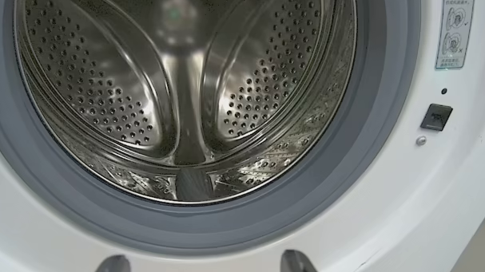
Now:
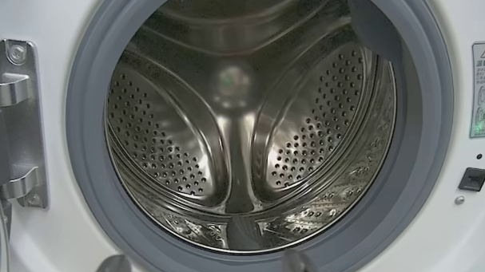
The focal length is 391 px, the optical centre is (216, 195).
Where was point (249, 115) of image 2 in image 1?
[198, 54]
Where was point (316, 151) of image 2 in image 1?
[270, 97]
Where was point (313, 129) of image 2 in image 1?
[267, 72]
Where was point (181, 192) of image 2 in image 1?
[125, 141]
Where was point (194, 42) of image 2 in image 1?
out of view
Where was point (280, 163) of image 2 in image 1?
[232, 109]
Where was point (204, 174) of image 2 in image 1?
[150, 121]
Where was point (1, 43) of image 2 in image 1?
out of view
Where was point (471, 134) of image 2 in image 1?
[437, 65]
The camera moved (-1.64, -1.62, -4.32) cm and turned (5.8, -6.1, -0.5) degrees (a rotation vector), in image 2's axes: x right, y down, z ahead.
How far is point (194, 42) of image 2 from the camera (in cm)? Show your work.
Match in image 1: out of view, so can't triangulate
Estimated depth ≈ 55.9 cm
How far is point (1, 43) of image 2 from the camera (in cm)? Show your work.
Match in image 1: out of view, so can't triangulate
Estimated depth ≈ 27.1 cm
